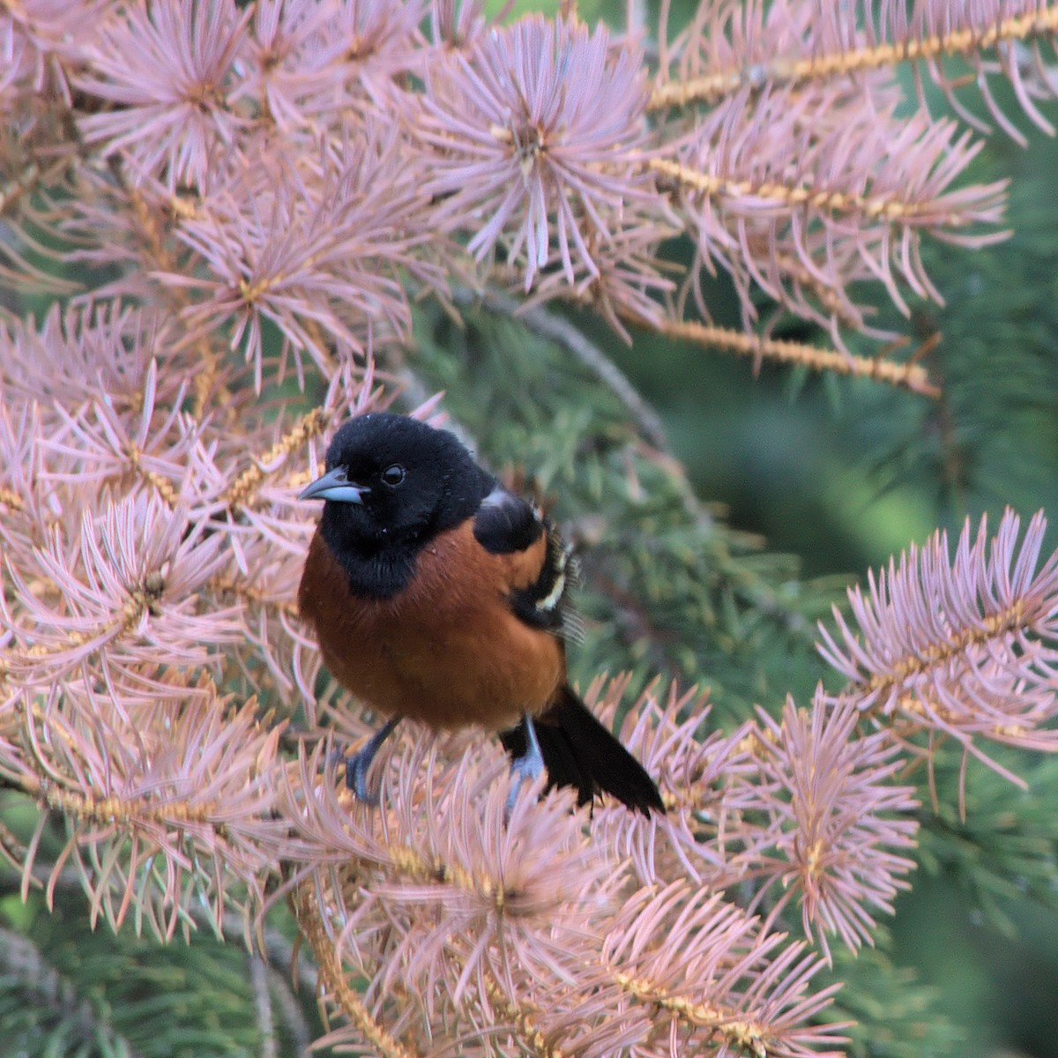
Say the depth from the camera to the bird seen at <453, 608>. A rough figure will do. I'd say 34 centimetres.
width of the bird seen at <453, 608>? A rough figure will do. Something like 5 centimetres.
